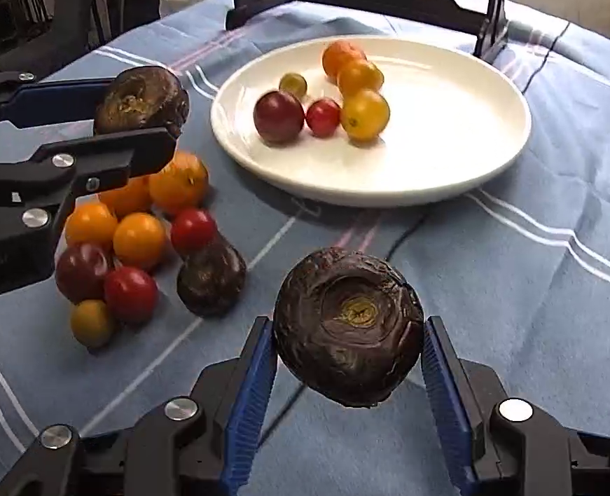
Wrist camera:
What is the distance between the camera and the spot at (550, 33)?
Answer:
The spot at (550, 33) sits 0.467 metres from the camera.
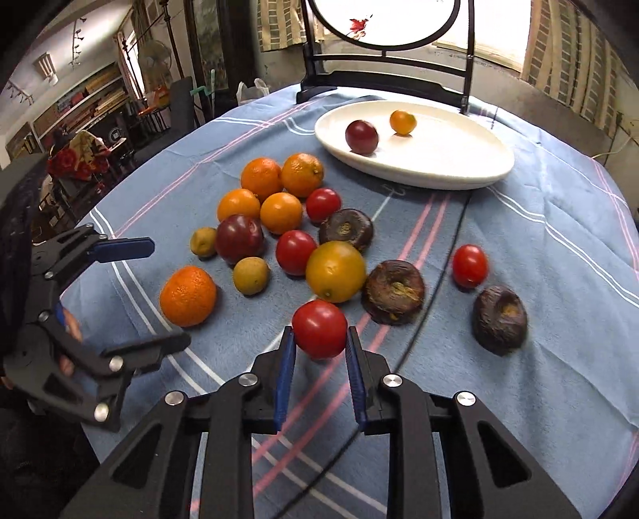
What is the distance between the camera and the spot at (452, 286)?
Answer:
The spot at (452, 286) sits 0.160 metres from the camera.
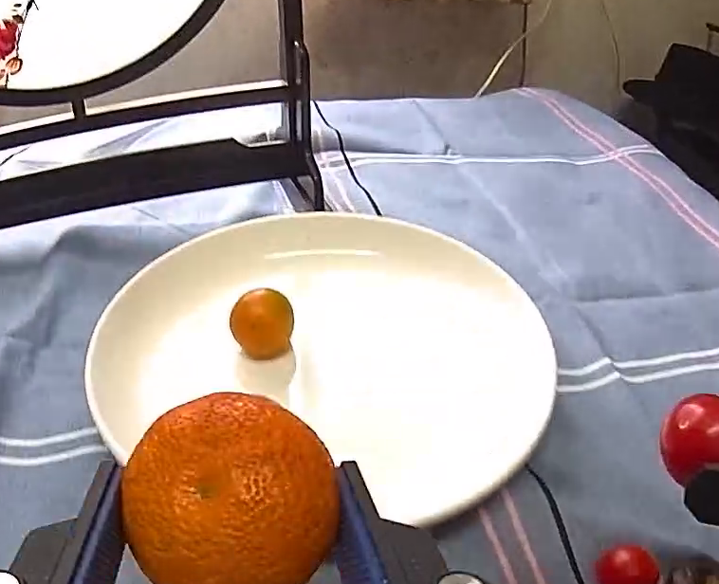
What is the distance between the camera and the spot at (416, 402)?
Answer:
The spot at (416, 402) sits 0.313 metres from the camera.
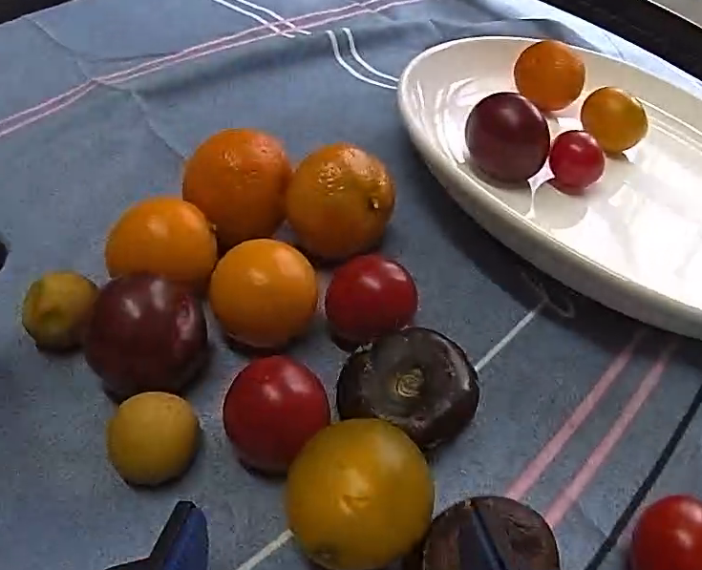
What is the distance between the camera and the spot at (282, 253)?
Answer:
The spot at (282, 253) sits 0.188 metres from the camera.
